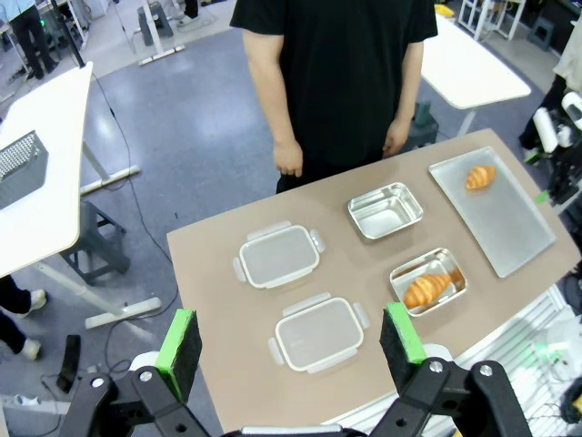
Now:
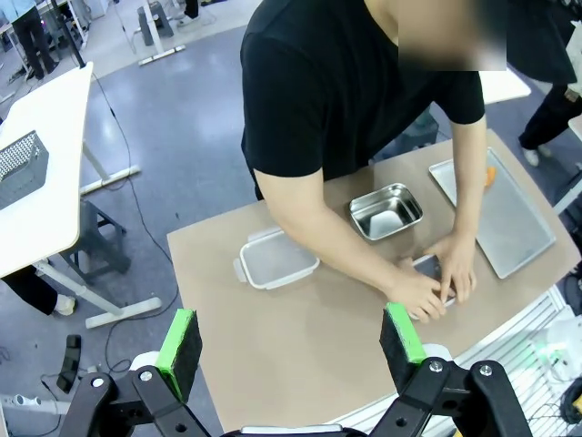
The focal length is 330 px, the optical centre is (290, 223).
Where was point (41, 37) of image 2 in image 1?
[41, 37]
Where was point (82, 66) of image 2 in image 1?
[82, 65]
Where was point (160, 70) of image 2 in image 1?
[160, 70]
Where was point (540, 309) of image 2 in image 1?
[540, 309]
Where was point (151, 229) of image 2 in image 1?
[151, 229]
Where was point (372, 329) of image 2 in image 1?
[372, 329]
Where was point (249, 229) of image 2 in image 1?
[249, 229]
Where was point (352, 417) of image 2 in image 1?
[352, 416]
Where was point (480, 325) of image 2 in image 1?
[480, 324]
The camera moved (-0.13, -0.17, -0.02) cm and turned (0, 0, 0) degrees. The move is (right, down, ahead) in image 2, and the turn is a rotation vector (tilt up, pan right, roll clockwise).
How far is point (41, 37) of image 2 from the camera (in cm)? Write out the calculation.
In image 1: (41, 37)
Lens distortion: too large to triangulate
Depth by eye ≈ 271.3 cm
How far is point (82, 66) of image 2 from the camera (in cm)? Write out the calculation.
In image 1: (82, 65)
Lens distortion: too large to triangulate
Depth by eye ≈ 139.1 cm
